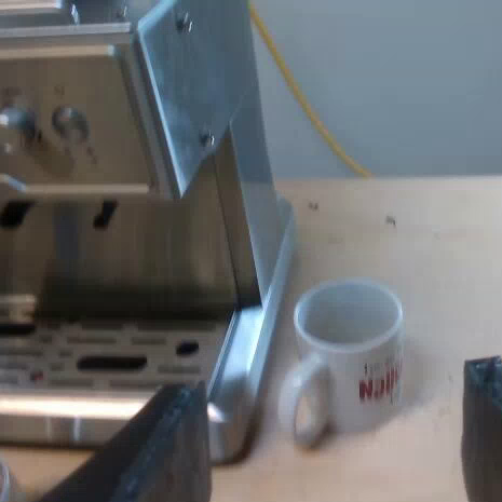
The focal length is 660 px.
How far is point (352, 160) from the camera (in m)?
1.585
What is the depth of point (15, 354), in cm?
53.7
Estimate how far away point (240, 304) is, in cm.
56.6
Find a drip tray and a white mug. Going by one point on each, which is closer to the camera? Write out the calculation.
Drip tray: pixel (95, 362), depth ~ 52.5 cm
White mug: pixel (346, 351), depth ~ 46.3 cm
Comparison: 46.3 < 52.5
Closer: white mug
